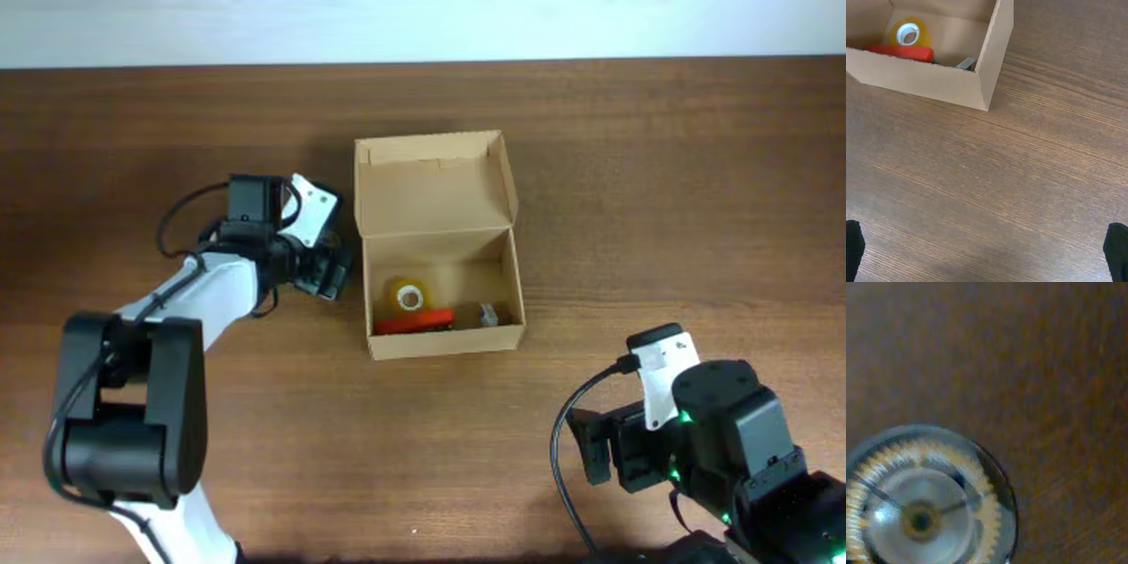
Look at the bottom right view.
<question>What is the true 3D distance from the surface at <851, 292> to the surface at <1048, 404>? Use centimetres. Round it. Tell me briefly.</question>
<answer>Straight line: 7 centimeters.</answer>
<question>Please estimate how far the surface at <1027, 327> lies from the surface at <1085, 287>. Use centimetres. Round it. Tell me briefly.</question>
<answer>Looks like 2 centimeters.</answer>
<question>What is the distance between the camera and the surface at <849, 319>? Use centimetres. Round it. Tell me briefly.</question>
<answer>12 centimeters, roughly.</answer>
